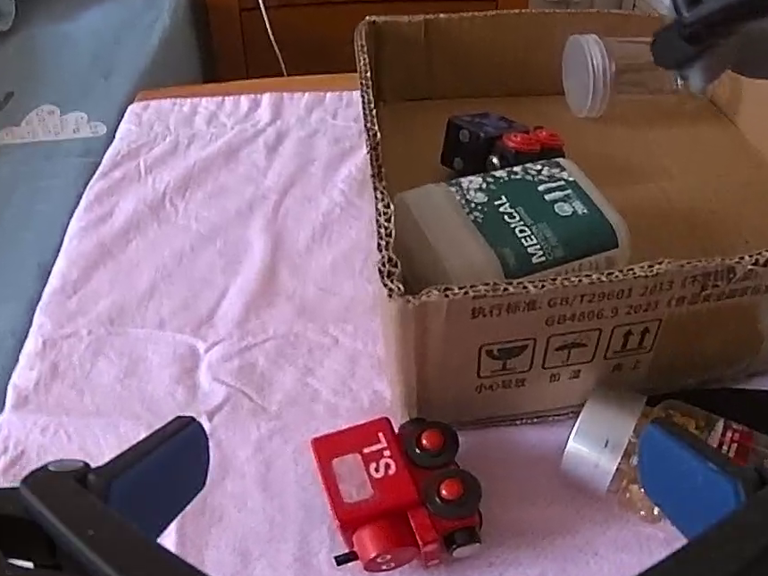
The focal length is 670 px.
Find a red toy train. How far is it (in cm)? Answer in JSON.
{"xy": [398, 494], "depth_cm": 20.4}
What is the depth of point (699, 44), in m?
0.224
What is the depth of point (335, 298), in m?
0.304
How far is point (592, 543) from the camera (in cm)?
21.8
